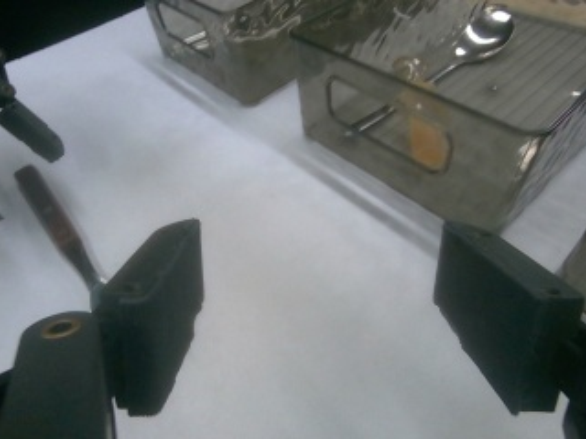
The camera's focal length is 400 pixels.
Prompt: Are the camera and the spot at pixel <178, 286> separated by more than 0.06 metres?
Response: yes

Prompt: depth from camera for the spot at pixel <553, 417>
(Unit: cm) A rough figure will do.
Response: ~16 centimetres

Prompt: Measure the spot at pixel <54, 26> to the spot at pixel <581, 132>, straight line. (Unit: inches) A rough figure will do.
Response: ~26 inches

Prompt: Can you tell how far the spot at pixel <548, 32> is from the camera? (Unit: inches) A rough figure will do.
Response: ~14 inches

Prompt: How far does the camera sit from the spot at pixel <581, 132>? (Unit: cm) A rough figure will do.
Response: ~21 centimetres

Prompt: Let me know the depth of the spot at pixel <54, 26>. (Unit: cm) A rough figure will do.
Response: ~58 centimetres

